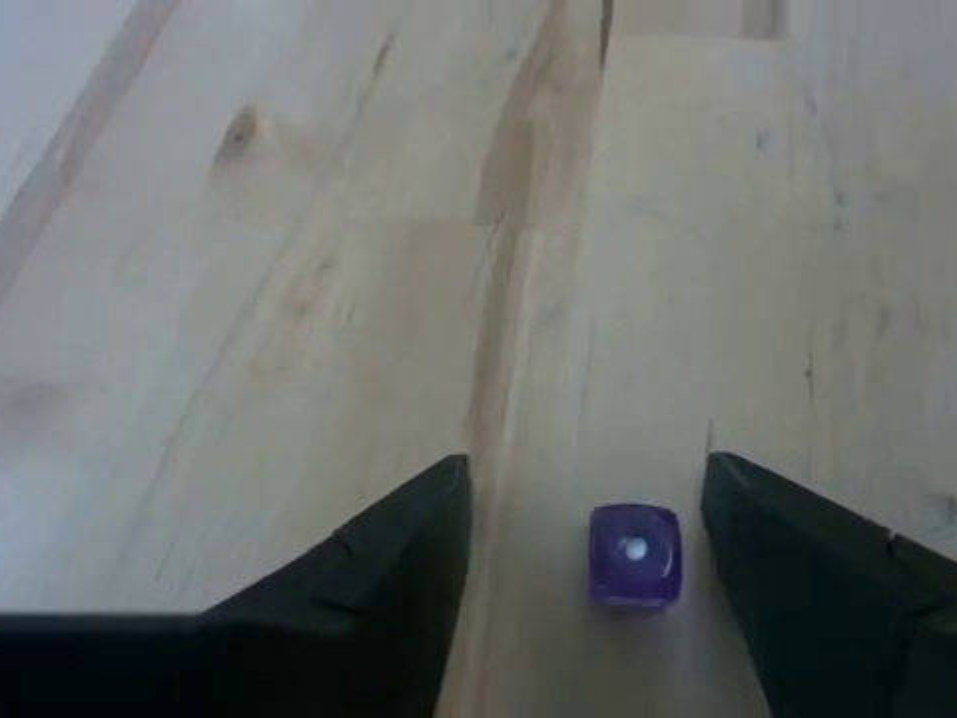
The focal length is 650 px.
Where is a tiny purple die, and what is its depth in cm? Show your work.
Position in the image: (635, 529)
Edges: (635, 505), (635, 605)
Span in pixels = 605 - 505 = 100 px
Real span ≈ 1.4 cm
Distance = focal length * real span / span in pixels = 650 * 1.4 / 100 = 9.1 cm
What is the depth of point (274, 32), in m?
0.154
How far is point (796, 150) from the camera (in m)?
0.130
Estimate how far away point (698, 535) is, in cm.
10.1
